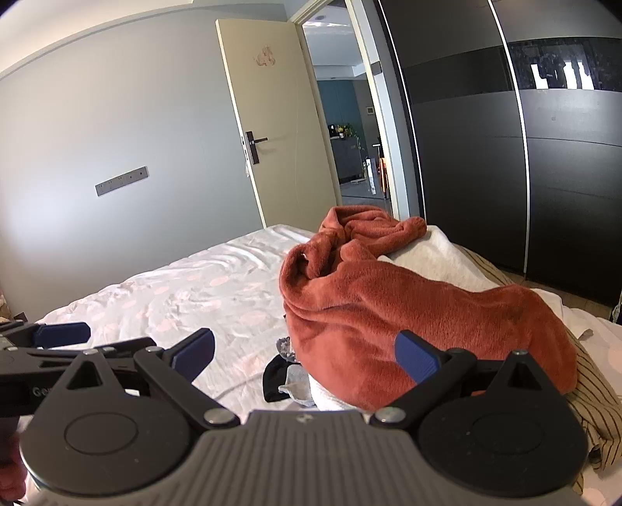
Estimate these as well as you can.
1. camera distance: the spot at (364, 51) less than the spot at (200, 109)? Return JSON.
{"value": true}
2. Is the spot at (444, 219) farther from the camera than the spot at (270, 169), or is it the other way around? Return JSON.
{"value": "spot at (270, 169)"}
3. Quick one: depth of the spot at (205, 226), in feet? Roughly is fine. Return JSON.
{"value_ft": 7}
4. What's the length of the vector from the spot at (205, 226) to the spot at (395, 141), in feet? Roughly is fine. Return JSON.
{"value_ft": 5}
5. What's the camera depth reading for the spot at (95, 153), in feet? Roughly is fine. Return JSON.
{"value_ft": 5}
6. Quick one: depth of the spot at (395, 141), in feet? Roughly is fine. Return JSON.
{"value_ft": 6}
